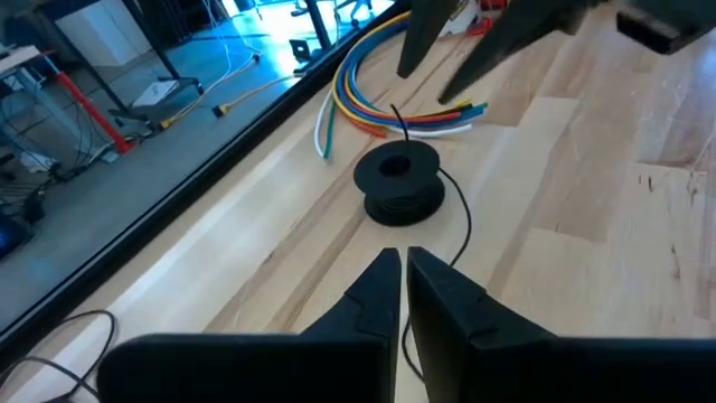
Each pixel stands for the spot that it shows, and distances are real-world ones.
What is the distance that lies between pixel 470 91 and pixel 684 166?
20.3 cm

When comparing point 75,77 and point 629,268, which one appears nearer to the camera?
point 629,268

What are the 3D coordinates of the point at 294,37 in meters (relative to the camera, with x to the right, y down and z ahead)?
(-0.649, -1.642, 3.538)

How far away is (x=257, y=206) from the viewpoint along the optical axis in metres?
0.35

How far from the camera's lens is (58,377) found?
0.874 feet

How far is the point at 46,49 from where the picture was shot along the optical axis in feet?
8.27

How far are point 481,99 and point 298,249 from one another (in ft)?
0.80

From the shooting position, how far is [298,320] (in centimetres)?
24.7

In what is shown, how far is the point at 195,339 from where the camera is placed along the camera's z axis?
0.04 metres

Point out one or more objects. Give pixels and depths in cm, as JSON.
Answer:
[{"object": "puck", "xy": [398, 184], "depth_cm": 26.7}]

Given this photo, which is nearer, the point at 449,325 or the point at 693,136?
the point at 449,325

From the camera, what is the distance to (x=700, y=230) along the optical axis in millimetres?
213

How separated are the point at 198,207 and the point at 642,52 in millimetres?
477

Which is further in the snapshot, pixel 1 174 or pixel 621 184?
pixel 1 174

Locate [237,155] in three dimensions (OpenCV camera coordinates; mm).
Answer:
(-143, -58, 421)

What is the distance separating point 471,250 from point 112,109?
3.70 meters

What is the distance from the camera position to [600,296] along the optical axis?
203 mm

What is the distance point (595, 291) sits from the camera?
20.5cm
